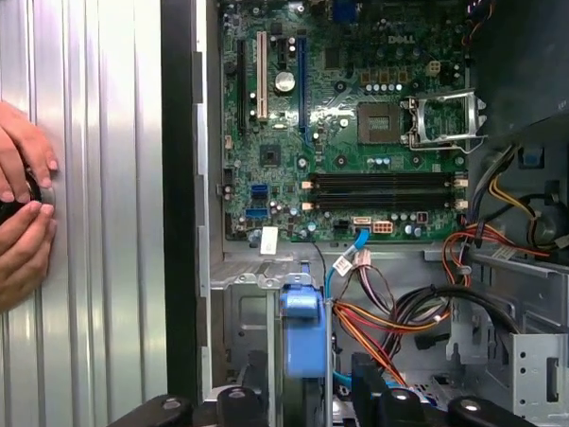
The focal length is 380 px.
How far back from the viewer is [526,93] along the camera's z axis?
11.19 inches

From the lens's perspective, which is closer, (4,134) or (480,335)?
(480,335)

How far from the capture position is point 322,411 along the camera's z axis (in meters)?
0.25

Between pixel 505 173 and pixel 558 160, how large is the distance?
54 mm

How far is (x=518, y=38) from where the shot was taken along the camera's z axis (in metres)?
0.29

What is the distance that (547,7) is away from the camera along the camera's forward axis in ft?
0.85

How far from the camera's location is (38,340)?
0.41 m

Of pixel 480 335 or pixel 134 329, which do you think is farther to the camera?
pixel 134 329

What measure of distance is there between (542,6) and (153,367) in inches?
18.84

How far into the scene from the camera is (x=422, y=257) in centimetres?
38.6

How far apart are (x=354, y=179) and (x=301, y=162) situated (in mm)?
56

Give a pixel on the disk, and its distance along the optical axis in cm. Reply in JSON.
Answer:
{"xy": [301, 334], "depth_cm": 22.1}

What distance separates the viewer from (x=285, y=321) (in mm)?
224

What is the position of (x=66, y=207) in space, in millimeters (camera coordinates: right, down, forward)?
(-241, -6, 412)

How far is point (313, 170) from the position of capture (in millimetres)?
380

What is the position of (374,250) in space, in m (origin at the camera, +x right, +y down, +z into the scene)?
(0.094, 0.038, 0.388)

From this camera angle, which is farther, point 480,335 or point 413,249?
point 413,249

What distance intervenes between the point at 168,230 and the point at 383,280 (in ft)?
0.80
